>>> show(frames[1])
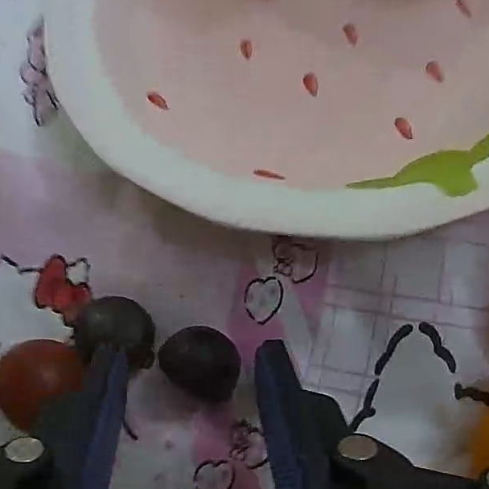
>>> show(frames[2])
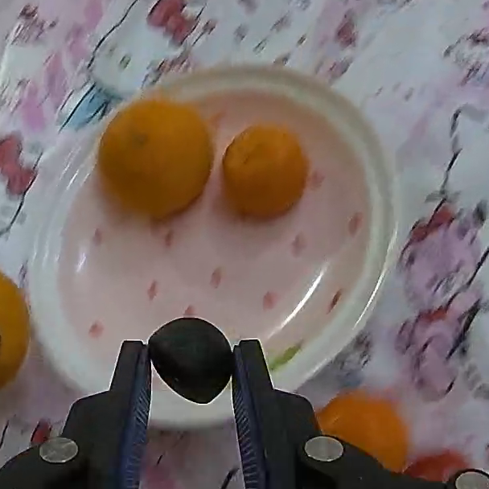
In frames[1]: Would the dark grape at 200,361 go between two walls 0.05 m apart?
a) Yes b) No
a)
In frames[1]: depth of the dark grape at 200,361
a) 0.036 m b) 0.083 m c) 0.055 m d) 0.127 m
d)
